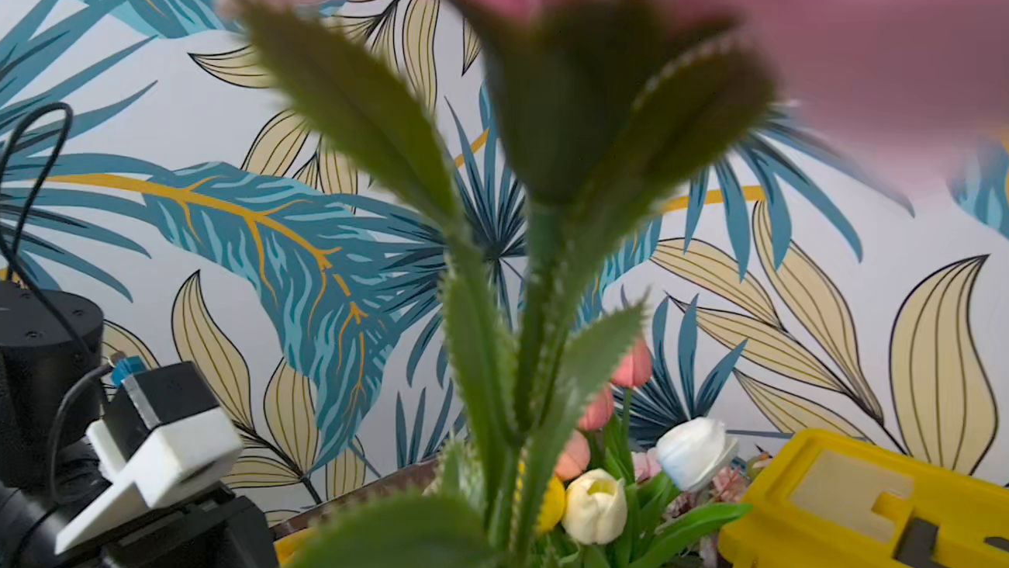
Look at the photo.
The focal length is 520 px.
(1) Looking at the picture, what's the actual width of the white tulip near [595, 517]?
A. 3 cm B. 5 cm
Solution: A.
